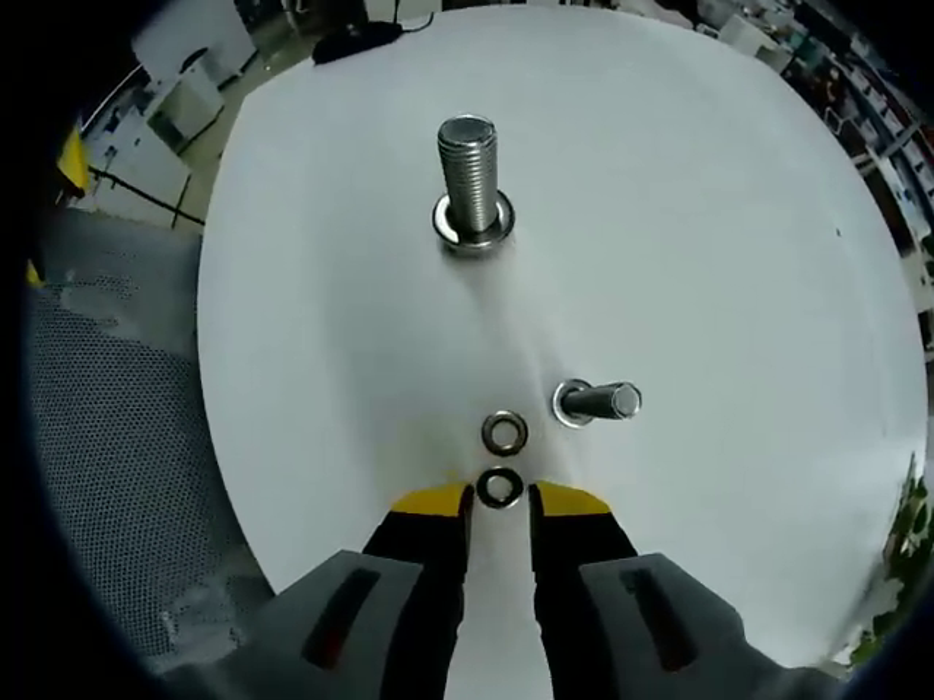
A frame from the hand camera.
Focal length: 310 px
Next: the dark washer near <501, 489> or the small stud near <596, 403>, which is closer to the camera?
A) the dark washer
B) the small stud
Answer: B) the small stud
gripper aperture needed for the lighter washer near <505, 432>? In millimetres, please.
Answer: 20 millimetres.
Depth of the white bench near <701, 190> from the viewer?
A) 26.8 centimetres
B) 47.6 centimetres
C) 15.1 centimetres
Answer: C) 15.1 centimetres
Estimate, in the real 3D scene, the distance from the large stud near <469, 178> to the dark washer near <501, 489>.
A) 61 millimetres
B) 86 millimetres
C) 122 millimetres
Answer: C) 122 millimetres
